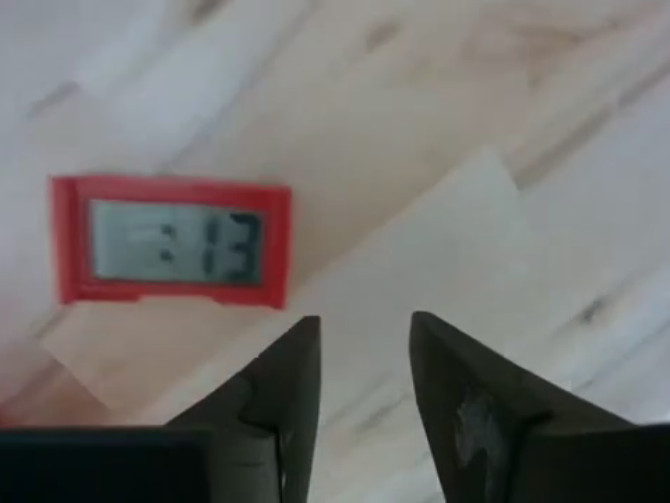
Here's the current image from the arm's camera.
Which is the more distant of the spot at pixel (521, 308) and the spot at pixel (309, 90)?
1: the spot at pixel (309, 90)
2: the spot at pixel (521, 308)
2
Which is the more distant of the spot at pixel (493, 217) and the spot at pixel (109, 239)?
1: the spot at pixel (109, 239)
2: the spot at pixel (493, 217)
2
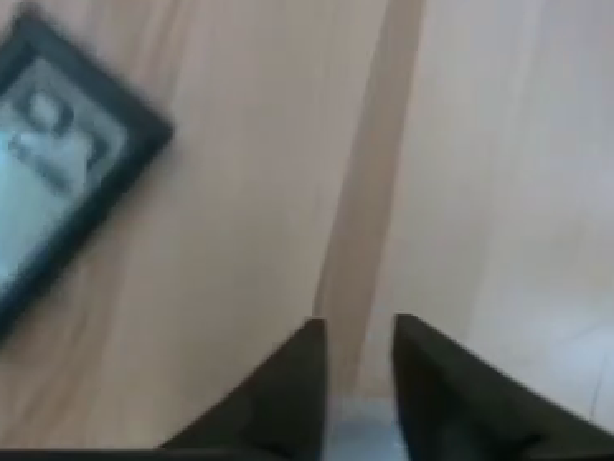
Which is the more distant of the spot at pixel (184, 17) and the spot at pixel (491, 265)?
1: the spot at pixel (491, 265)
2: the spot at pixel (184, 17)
1
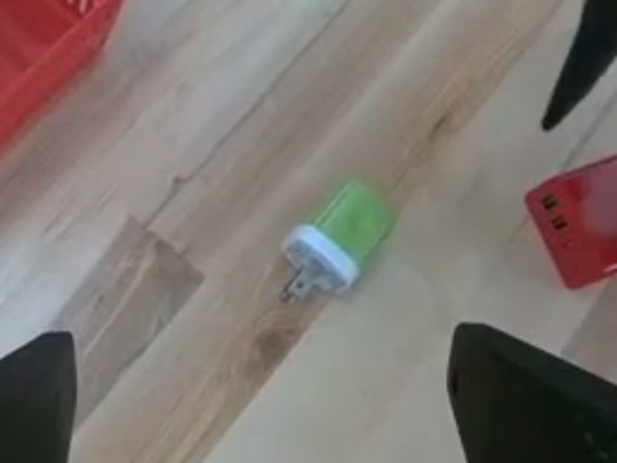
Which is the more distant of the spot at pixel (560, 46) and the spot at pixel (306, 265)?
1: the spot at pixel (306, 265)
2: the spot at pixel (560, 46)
2
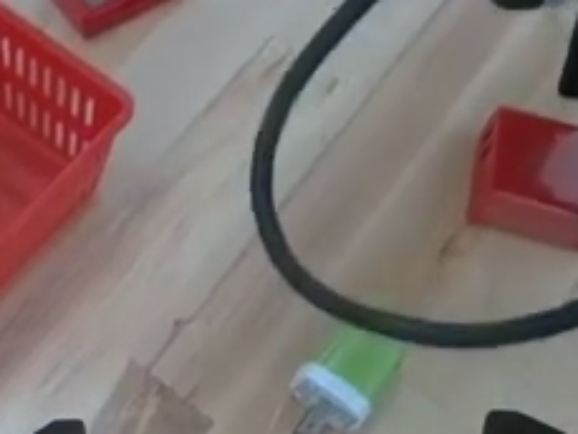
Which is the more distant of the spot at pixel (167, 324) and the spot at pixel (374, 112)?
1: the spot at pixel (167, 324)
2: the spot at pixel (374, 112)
2
